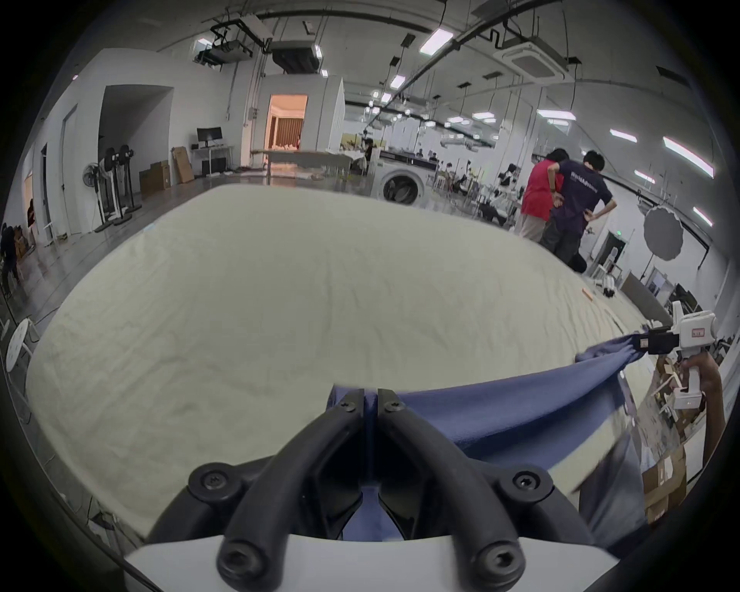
Question: Is the spot at (338, 154) further away from the camera than the spot at (534, 303)? Answer yes or no.
Answer: yes

Question: Is the spot at (381, 202) further away from the camera than the spot at (319, 119)? Answer yes or no.
Answer: no

Question: Is the spot at (307, 414) further away from the camera than the spot at (518, 327)? Answer yes or no.
Answer: no

Question: The spot at (319, 119) is how far from the spot at (338, 154)?
Answer: 522.1 cm

Question: Less than 1100 cm between the lens and the spot at (517, 153)? Answer yes or no.
Answer: yes

